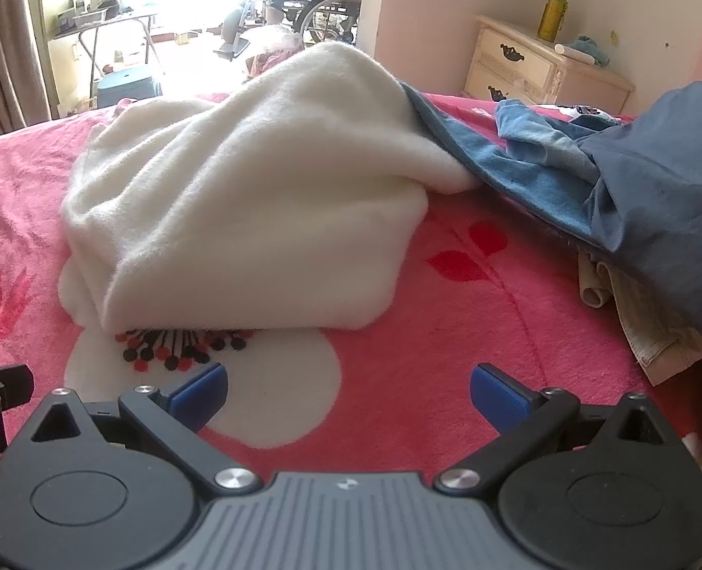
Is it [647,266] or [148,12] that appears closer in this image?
[647,266]

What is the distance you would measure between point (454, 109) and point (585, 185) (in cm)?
25.4

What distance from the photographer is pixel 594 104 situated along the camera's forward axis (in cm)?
97.2

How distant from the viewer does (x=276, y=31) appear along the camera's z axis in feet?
4.952

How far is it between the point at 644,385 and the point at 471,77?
4.928 feet

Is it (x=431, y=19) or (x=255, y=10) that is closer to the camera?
(x=431, y=19)

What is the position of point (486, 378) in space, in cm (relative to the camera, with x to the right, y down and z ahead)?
(4.7, 3.3, 12.5)

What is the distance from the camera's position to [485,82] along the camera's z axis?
1295 millimetres

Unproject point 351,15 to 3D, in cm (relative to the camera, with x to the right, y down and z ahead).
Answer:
(0.4, -129.0, 149.9)

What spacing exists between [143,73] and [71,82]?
74.6cm

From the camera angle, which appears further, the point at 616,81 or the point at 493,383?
the point at 616,81

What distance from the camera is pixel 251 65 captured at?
1635 mm

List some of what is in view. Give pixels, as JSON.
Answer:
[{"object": "beige garment", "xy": [648, 332]}, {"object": "dark navy garment", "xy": [674, 209]}, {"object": "blue denim garment", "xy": [536, 168]}]

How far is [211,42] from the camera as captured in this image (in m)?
2.189

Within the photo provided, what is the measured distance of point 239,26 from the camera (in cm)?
160.4

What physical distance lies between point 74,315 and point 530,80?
1374mm

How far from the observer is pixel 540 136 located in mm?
335

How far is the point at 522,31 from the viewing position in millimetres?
1069
